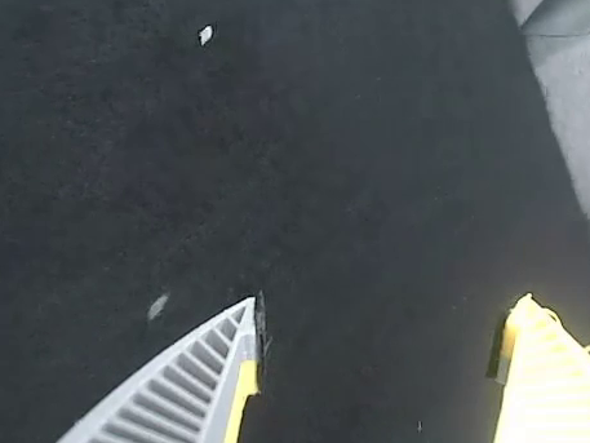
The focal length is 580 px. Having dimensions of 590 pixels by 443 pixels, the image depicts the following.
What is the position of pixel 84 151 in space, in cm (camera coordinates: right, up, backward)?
(-6.7, 2.2, -19.2)

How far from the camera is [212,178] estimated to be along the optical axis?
220mm

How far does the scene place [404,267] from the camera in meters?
0.292

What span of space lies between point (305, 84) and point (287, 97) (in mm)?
14

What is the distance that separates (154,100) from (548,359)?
159 millimetres

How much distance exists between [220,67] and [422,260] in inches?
5.68

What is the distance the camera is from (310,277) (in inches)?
9.90

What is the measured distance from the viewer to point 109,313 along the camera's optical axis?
0.627ft

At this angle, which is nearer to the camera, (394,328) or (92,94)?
(92,94)

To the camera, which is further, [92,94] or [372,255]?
[372,255]

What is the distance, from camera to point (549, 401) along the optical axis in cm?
9.1

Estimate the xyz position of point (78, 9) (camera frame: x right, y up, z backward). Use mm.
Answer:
(-71, 69, -198)

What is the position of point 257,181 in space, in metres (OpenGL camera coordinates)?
(-0.015, 0.016, -0.234)

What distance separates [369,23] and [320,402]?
188mm

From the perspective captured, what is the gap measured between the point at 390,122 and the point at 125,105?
0.144 m

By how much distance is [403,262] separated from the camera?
29.2cm

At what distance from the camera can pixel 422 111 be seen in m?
0.319

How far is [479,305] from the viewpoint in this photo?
326 mm

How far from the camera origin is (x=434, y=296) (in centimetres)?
30.3

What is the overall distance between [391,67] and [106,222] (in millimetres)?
179

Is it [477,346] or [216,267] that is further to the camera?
[477,346]
